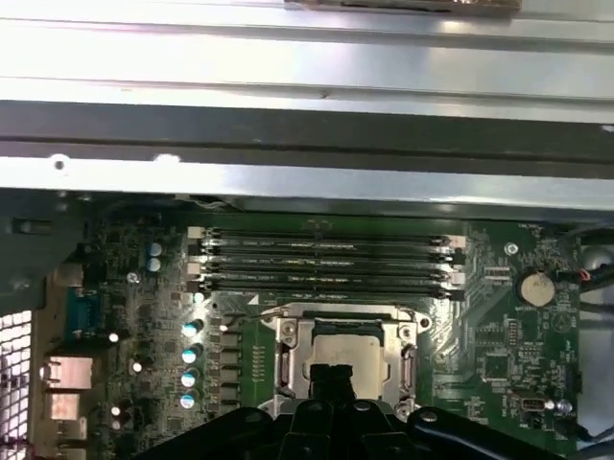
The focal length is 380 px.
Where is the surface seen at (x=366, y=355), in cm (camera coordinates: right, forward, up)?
(3.6, 22.0, -7.0)

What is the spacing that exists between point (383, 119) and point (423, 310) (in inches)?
6.84

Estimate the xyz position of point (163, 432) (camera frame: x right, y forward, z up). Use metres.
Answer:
(-0.084, 0.225, -0.119)

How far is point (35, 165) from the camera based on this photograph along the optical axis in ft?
0.264

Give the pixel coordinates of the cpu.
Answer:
[347, 348]

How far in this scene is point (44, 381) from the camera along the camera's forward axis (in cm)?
19.7

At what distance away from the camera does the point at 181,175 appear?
81 millimetres

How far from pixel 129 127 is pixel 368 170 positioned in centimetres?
5.2

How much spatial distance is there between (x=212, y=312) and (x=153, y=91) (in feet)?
0.506

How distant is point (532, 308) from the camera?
230 mm

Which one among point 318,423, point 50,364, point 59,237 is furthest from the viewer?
point 50,364

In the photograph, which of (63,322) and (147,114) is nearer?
(147,114)

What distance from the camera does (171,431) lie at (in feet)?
0.739

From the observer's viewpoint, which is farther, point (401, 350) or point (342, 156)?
point (401, 350)

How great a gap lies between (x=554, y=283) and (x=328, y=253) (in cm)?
13.9

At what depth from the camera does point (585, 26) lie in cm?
25.5

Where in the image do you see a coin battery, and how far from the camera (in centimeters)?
(534,288), 22.4 centimeters

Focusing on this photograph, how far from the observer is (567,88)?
0.836ft

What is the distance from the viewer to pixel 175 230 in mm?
228
